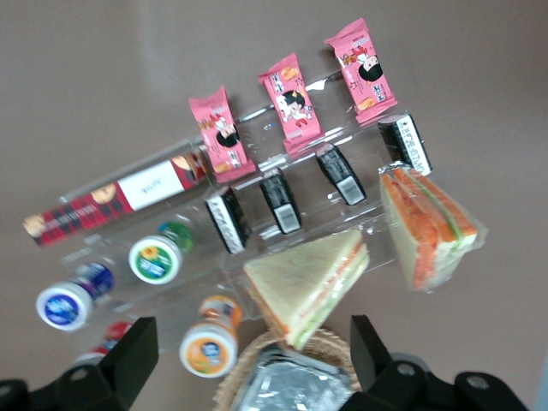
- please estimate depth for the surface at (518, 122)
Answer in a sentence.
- The surface at (518, 122) lies at roughly 0.508 metres from the camera.
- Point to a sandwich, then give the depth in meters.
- (431, 225), 0.295 metres
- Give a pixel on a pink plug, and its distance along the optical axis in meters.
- I can't spot any pink plug.
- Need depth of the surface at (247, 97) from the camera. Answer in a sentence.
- The camera depth at the surface at (247, 97) is 0.502 metres.
